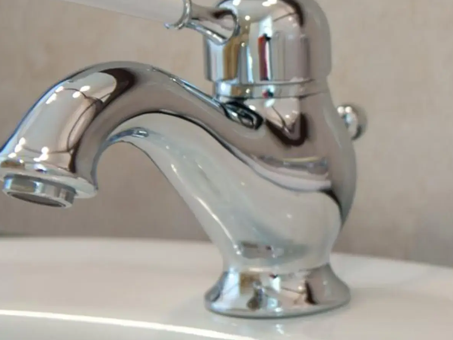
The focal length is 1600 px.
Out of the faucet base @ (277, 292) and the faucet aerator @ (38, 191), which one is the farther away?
faucet base

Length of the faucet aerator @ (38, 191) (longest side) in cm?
2.4

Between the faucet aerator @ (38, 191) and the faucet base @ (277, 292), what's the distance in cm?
12.2

